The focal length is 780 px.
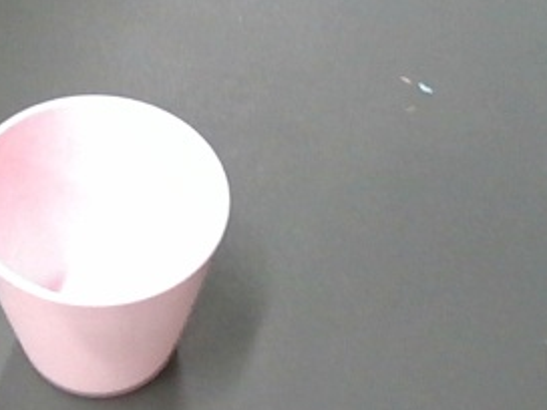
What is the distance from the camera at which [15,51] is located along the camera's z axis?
14.52 inches

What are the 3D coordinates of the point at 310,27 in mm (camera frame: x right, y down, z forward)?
(19, -93, 416)

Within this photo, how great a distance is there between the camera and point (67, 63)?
36.9cm

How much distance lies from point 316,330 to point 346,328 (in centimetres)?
1.2

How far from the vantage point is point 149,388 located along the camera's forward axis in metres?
0.273

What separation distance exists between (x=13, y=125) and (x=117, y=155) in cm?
3.7

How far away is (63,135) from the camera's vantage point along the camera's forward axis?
246 millimetres

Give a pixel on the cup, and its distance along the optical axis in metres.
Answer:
(97, 244), 0.284 metres

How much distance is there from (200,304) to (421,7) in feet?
0.770

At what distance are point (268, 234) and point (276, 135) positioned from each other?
0.057 metres

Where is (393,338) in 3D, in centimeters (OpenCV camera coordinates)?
(4.6, 5.2, 30.3)

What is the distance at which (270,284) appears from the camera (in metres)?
0.310

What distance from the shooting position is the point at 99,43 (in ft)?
1.251

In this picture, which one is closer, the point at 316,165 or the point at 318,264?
the point at 318,264

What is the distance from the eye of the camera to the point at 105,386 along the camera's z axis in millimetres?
259

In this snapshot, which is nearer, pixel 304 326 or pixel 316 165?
pixel 304 326

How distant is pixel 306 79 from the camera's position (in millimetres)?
389
